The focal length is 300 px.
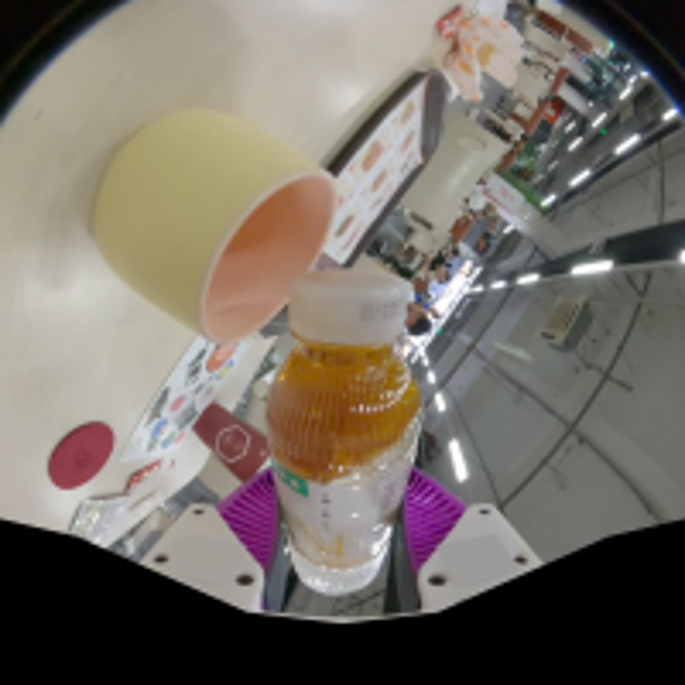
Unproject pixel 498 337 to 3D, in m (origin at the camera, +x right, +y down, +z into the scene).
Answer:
(3.605, -0.143, 6.283)

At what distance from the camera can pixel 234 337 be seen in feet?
0.421

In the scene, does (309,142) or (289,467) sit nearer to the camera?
(289,467)

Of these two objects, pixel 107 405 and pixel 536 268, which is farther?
pixel 536 268

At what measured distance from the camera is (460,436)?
18.533 feet

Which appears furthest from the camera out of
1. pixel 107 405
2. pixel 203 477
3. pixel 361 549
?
pixel 203 477

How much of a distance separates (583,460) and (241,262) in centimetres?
426.1

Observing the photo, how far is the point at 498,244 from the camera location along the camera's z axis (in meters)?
6.844

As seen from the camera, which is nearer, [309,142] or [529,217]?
[309,142]

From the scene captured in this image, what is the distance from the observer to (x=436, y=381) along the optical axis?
7.910 metres

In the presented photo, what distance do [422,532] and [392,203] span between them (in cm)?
56.1

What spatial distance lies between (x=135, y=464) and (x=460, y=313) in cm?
830.2

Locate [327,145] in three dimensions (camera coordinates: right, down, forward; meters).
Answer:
(-0.015, -0.186, 0.238)

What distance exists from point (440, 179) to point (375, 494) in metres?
0.769

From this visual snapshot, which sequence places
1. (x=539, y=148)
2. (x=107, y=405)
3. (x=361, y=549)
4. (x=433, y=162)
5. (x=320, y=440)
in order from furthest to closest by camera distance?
(x=539, y=148), (x=433, y=162), (x=107, y=405), (x=361, y=549), (x=320, y=440)

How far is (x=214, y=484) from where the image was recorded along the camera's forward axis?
4.606ft

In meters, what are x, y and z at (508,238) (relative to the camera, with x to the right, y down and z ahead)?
(4.396, -2.809, 6.722)

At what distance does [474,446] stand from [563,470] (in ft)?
7.465

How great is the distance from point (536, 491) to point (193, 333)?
446.3 centimetres

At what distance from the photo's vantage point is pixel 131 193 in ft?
0.266

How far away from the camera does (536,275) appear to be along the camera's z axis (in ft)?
18.189

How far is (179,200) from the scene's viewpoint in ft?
0.259

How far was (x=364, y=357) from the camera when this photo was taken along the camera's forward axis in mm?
82
